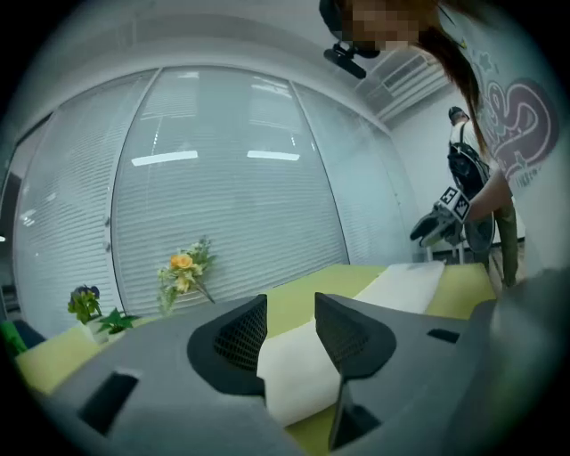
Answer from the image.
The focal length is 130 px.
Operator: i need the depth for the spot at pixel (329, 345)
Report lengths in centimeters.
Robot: 8.3
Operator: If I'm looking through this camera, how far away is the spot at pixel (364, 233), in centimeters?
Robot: 85.1
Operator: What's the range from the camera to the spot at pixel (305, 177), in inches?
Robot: 28.0
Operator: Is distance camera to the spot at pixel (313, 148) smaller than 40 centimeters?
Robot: No
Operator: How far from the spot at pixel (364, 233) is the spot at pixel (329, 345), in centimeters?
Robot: 91.0
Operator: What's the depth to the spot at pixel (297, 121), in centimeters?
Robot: 78.1
